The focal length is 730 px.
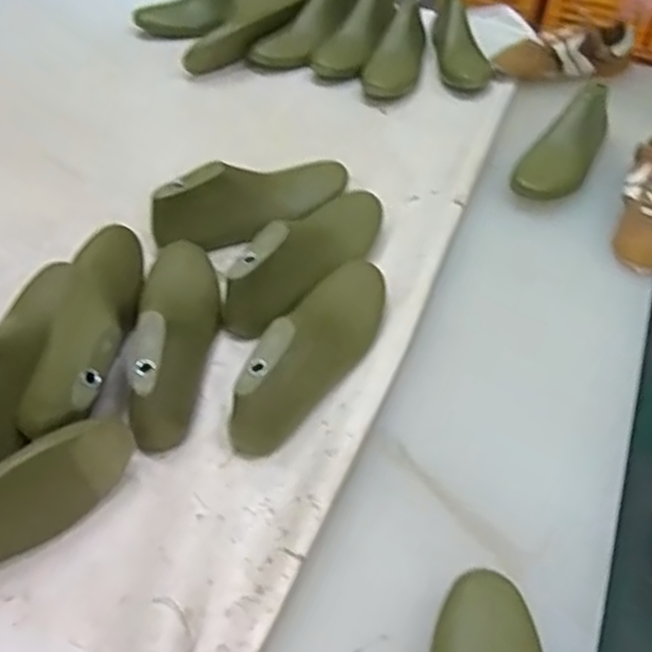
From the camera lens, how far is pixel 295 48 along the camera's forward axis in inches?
45.58

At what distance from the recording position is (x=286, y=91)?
112.7 centimetres

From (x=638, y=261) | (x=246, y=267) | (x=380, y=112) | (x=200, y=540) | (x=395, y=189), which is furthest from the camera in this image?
(x=380, y=112)

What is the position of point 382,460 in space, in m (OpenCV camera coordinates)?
(0.049, 0.116, 0.646)

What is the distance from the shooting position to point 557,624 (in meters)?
0.568

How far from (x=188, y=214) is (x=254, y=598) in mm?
432

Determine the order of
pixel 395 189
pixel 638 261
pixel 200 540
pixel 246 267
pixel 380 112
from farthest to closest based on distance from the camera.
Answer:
pixel 380 112 > pixel 395 189 > pixel 638 261 > pixel 246 267 > pixel 200 540

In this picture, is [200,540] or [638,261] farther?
[638,261]

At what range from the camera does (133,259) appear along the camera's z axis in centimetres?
76.9

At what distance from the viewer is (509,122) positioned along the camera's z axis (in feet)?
3.460

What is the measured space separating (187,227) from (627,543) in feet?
1.808

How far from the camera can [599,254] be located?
0.860m

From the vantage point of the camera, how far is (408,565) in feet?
1.933

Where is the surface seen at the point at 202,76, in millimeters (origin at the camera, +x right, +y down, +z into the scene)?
(-193, -392, 1133)

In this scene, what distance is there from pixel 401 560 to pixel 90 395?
0.291m

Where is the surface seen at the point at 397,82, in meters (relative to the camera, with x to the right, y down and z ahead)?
(0.107, -0.367, 1.095)

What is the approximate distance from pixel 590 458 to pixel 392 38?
28.79 inches

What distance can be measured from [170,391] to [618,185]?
640 mm

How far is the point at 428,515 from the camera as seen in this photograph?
2.021 ft

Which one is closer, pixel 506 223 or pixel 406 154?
pixel 506 223

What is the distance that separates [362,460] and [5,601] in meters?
0.306

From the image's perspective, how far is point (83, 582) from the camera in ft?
1.912

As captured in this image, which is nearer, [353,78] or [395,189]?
[395,189]
